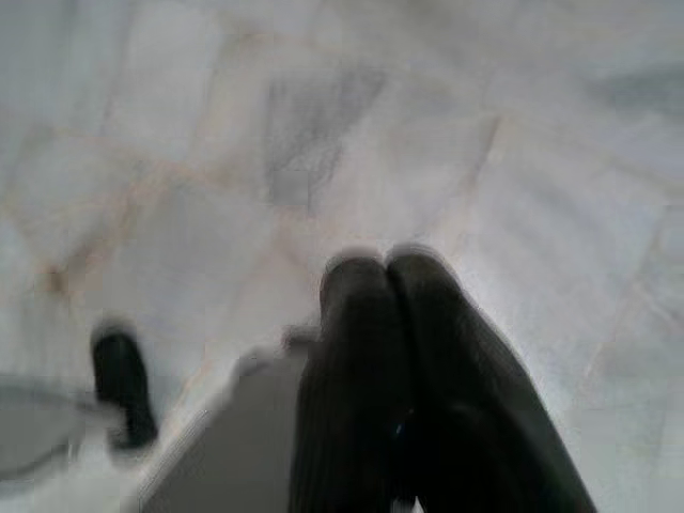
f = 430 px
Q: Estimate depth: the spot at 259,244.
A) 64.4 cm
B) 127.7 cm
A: A
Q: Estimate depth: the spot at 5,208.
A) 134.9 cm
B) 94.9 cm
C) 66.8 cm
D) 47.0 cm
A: C
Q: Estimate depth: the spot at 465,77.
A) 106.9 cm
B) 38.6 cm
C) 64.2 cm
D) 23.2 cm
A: C
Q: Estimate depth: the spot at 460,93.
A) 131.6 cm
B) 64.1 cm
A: B
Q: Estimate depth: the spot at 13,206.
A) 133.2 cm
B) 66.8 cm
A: B
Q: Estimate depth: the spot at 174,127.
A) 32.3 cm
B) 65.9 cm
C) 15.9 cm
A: B
